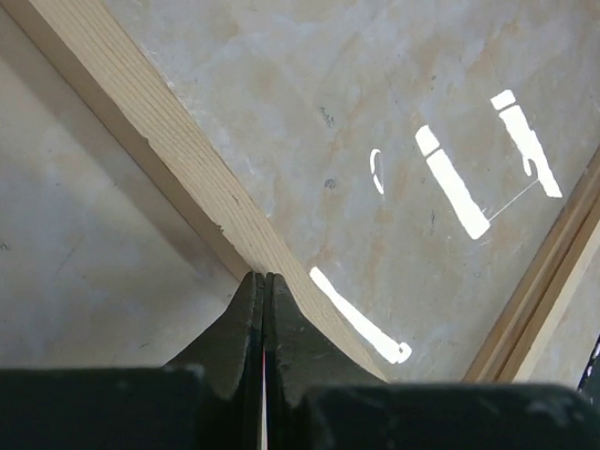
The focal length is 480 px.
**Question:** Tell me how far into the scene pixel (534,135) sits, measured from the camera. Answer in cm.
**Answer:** It's 28.6 centimeters away.

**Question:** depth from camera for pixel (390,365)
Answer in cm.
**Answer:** 22.6 centimeters, roughly.

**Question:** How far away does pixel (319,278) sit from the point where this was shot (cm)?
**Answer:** It's about 19.2 centimeters away.

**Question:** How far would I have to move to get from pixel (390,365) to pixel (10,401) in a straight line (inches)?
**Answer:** approx 8.3 inches

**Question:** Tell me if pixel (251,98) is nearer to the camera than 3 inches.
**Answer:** no

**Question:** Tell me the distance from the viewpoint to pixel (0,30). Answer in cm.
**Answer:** Around 11.5 centimeters.

